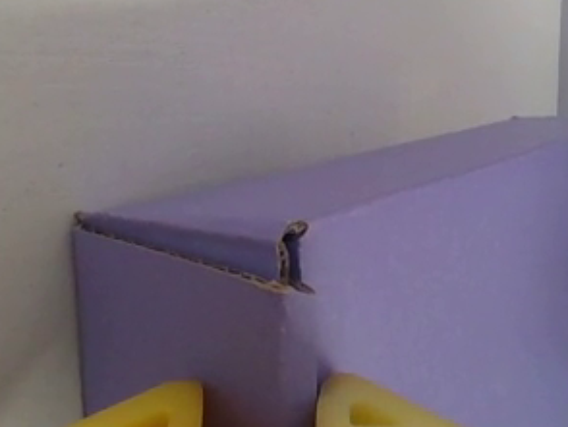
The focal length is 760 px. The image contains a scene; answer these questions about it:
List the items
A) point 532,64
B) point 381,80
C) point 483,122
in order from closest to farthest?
point 381,80
point 483,122
point 532,64

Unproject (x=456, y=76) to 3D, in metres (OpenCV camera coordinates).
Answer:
(0.070, -0.056, 0.308)

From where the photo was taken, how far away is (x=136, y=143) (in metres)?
0.120

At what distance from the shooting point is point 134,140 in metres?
0.119

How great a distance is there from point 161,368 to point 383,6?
0.151 m

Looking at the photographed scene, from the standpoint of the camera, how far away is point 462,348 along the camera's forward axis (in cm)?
12.6

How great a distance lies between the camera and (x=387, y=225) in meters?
0.105

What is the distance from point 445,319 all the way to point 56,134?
0.065 metres

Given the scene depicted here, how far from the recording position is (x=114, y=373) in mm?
108

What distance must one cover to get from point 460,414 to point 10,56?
3.49 inches

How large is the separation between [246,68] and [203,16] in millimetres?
18

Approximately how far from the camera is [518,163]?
0.139 meters

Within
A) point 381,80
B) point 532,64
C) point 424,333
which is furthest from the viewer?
point 532,64

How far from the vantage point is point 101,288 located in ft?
0.352

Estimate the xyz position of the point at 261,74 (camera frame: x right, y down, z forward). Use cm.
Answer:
(-0.5, -2.9, 15.5)

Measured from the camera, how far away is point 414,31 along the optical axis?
0.250 metres

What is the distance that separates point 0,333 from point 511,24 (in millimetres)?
369

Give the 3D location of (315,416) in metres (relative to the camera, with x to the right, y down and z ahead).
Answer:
(0.004, 0.023, 0.089)

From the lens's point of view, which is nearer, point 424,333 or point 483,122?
point 424,333

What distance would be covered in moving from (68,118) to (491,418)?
8.9 cm

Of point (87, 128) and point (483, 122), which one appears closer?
point (87, 128)

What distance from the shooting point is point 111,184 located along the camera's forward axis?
0.377 ft

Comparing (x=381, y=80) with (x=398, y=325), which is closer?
(x=398, y=325)
